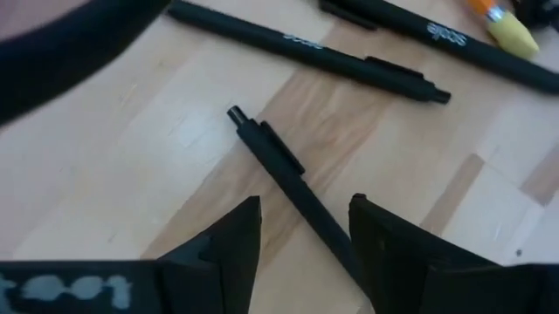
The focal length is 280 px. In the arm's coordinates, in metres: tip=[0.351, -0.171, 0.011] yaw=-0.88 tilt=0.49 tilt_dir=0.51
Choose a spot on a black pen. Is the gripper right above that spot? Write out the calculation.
Black pen: at (288, 170)
Spot straight below the gripper: (301, 207)
Gap right in the picture ~ -0.006 m
Gap up in the picture ~ 0.016 m
Picture right, in the arm's axes = (cos(yaw), sin(yaw)) = (cos(-0.88), sin(-0.88)) = (0.637, -0.771)
Picture up, in the arm's axes = (-sin(yaw), cos(yaw)) = (0.771, 0.637)
Move = gap right * picture right + gap up * picture up = -0.006 * (0.637, -0.771) + 0.016 * (0.771, 0.637) = (0.009, 0.015) m
Target = tip + move = (0.351, -0.171) + (0.009, 0.015) = (0.360, -0.156) m
Length of the move = sqrt(0.009**2 + 0.015**2) = 0.017 m
Lined up (within 0.02 m)? 0.017 < 0.02, so yes
